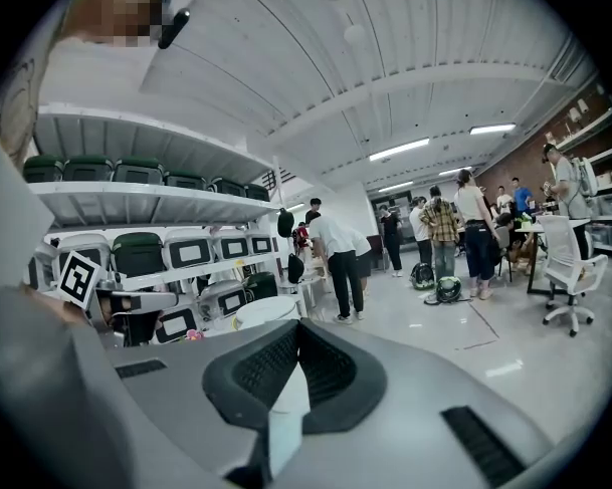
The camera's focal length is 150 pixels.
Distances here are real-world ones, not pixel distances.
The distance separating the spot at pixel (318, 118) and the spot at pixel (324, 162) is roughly 166.6 cm.
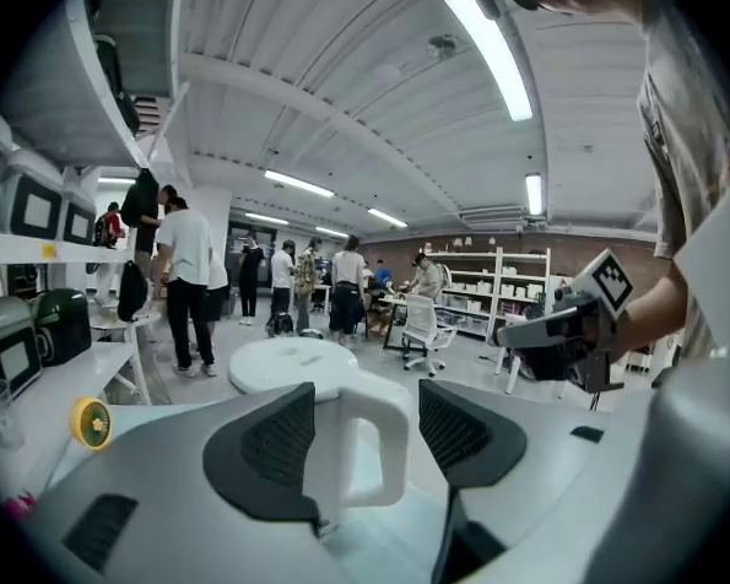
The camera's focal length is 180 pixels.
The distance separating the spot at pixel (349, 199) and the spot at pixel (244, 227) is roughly 366.9 cm.
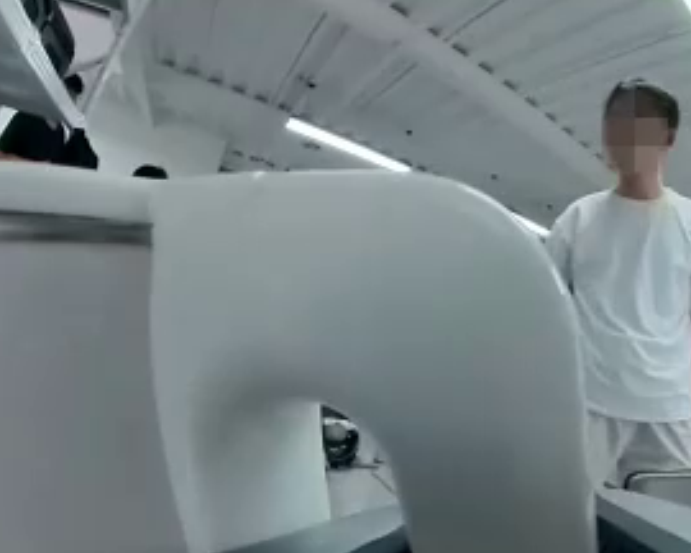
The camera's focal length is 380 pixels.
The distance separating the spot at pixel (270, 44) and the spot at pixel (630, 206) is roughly 320.2 cm.
